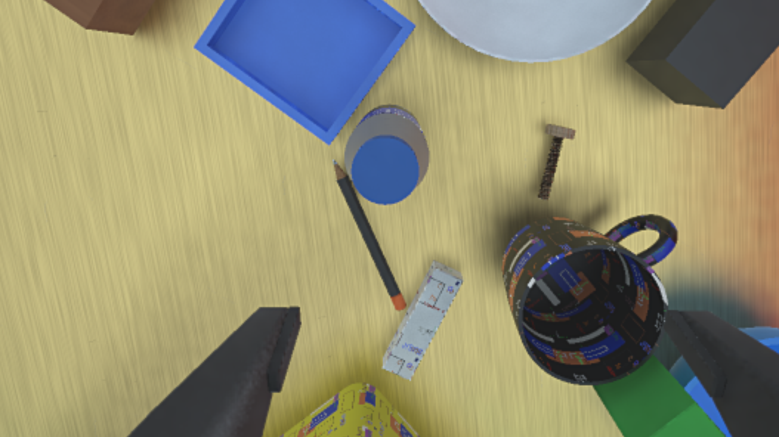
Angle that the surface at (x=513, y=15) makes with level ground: 28 deg
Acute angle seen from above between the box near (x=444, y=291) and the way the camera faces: 23 deg
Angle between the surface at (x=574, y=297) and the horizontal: 1 deg
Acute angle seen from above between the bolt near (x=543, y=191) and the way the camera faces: 9 deg
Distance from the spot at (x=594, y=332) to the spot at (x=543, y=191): 9.8 cm
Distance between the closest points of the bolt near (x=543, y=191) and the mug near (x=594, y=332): 1.4 cm
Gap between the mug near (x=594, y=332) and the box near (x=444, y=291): 2.7 cm
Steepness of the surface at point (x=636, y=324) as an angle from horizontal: 87 deg
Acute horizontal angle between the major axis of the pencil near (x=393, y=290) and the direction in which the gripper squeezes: 67 deg
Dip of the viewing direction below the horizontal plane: 76 deg
